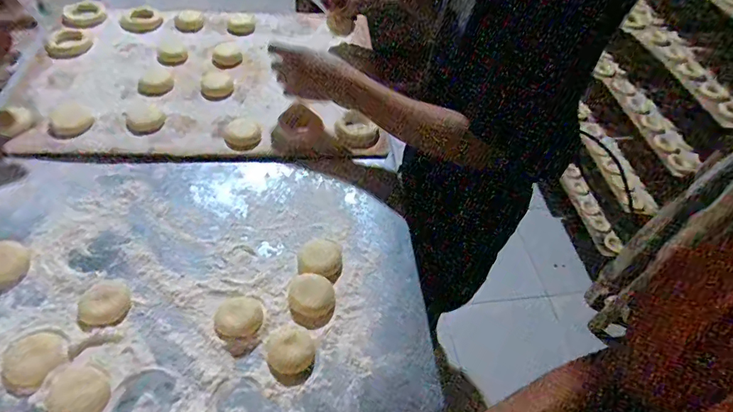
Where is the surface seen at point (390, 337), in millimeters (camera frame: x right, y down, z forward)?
(29, 159, 555)

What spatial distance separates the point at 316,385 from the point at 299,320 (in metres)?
0.08

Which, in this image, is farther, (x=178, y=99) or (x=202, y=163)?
(x=178, y=99)

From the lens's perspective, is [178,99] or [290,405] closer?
[290,405]

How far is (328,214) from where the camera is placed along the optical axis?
2.176 ft

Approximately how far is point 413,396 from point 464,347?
1.235ft

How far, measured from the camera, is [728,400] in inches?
13.80

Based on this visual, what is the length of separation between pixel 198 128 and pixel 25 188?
0.832 ft

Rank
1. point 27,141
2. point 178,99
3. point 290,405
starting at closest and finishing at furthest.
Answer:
point 290,405, point 27,141, point 178,99

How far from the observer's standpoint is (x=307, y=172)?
70.4 cm

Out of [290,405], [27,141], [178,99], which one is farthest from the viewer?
[178,99]

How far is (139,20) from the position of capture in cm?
94.3

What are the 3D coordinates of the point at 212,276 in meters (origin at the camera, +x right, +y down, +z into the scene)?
(-0.196, 0.090, 0.583)

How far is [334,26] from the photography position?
3.216ft

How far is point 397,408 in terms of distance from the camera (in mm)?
502

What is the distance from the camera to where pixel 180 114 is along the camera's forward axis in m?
0.77

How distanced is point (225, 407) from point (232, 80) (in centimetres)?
57.8

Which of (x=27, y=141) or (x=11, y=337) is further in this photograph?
(x=27, y=141)

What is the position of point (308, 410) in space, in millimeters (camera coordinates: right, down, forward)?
(-62, 220, 495)

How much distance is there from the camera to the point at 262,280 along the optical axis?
0.59 m

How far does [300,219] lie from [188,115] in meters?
0.30

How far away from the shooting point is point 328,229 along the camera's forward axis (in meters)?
0.65

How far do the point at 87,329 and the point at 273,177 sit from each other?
12.15 inches
